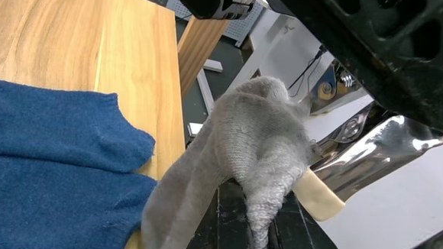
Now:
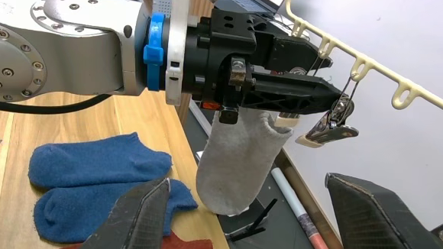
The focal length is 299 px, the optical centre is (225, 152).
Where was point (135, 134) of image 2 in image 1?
[115, 96]
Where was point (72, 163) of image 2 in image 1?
[4, 115]
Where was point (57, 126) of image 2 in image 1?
[4, 52]
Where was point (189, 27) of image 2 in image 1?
out of view
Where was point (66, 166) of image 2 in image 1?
out of view
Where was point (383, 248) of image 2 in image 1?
on the gripper
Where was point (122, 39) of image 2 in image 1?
out of view
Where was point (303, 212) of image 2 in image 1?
hidden
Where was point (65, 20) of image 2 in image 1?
out of view
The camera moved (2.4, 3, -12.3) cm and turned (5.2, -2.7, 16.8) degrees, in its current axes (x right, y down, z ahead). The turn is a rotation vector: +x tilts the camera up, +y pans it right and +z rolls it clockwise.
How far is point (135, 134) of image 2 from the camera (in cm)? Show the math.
Same point in image 1: (115, 96)
Lens distortion: small
Corrected for the turn = (115, 96) rotated by (-5.2, 2.7, -16.8) degrees = (124, 155)
Parallax in y = 155 - 134 = 21 px
Pixels from centre = 155 - 152 = 3 px
Depth = (focal length * move down - pixels from centre * move ahead) / parallax = (299 * 3 - 3 * (-12.3)) / 21 = (897 - (-36.9)) / 21 = 933.9 / 21 = 44.5 cm
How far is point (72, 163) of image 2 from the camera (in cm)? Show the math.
Same point in image 1: (4, 115)
Lens distortion: too large to triangulate
Estimated depth ~ 36.8 cm
